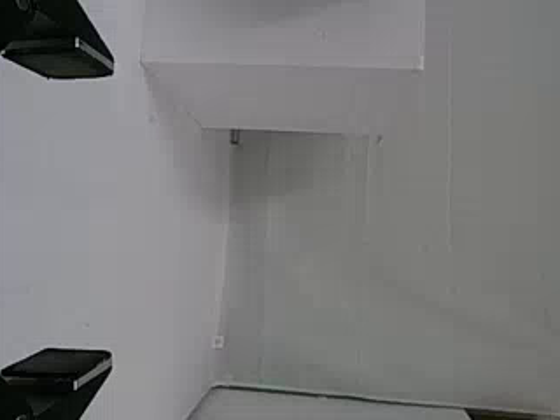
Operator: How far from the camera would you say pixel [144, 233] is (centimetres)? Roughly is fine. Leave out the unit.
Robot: 59
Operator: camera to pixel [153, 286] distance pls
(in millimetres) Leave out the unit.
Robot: 631
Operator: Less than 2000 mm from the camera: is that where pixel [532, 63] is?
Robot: Yes
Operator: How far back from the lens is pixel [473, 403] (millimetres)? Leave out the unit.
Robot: 950
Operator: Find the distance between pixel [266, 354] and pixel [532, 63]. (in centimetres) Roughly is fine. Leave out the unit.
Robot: 112
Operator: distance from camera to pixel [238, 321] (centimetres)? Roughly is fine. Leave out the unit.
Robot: 103
